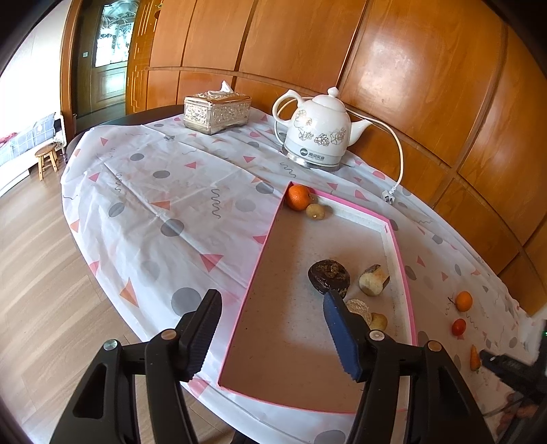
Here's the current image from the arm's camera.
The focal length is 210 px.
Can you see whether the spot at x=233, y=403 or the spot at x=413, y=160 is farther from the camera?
spot at x=413, y=160
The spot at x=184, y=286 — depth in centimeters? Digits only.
19.1
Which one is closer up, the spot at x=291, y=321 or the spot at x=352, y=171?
spot at x=291, y=321
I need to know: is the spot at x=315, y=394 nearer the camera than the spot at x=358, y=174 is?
Yes.
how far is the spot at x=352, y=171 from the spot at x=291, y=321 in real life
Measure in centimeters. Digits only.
44.5
